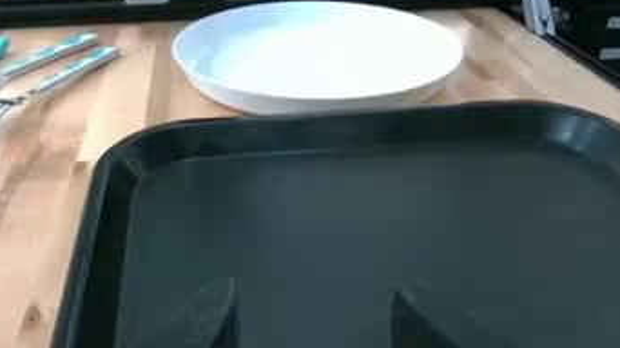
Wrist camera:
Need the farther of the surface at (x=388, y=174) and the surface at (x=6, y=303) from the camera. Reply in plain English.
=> The more distant is the surface at (x=388, y=174).
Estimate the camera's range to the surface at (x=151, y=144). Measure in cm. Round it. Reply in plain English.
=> The depth is 39 centimetres.
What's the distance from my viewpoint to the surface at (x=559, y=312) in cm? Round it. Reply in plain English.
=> 29 centimetres, roughly.
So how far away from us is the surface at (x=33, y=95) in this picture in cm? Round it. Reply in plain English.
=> Estimated at 49 centimetres.
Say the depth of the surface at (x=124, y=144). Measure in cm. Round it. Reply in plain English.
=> Maybe 38 centimetres.
